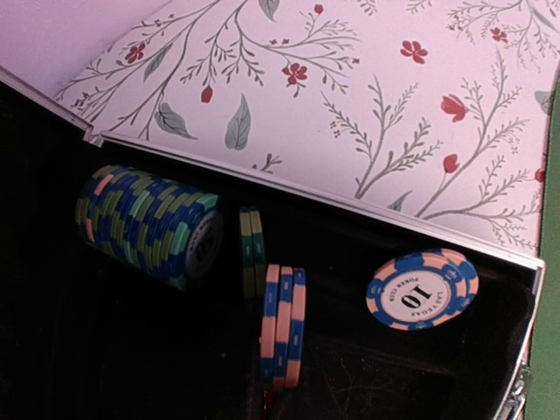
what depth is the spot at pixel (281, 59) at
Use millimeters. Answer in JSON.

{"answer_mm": 150}

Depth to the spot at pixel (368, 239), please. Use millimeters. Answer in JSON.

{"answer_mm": 103}

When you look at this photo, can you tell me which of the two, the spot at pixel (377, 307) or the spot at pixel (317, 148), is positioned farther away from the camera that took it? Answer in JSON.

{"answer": "spot at pixel (317, 148)"}

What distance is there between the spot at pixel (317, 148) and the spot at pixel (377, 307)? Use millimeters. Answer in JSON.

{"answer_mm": 77}

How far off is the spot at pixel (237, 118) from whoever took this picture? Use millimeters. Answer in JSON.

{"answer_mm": 147}

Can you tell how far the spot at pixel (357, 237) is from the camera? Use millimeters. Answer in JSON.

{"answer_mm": 103}

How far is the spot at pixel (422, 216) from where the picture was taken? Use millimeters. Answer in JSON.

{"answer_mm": 128}

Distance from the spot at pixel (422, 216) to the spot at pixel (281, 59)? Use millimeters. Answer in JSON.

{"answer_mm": 109}

